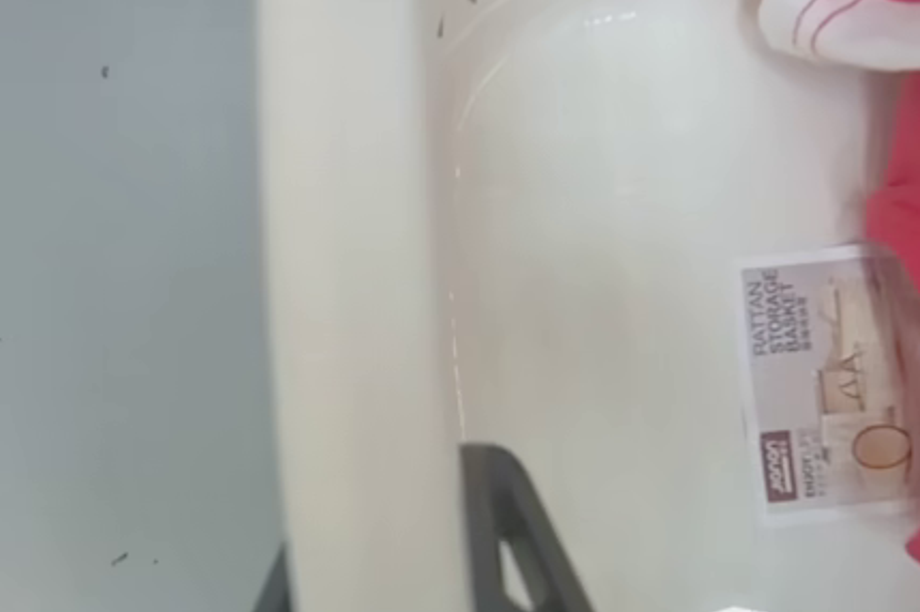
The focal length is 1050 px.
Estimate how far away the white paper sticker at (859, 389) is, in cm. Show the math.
Physical size ≈ 5.9 cm
Opposite edges: (840, 247), (876, 510)
Apparent size = √((876 − 840)² + (510 − 247)²) = 265 px
Depth = focal length × physical size ÷ apparent size = 1050 × 5.9 ÷ 265 = 23.4 cm
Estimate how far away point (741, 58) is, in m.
0.234
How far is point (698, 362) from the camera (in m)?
0.230
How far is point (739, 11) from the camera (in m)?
0.233
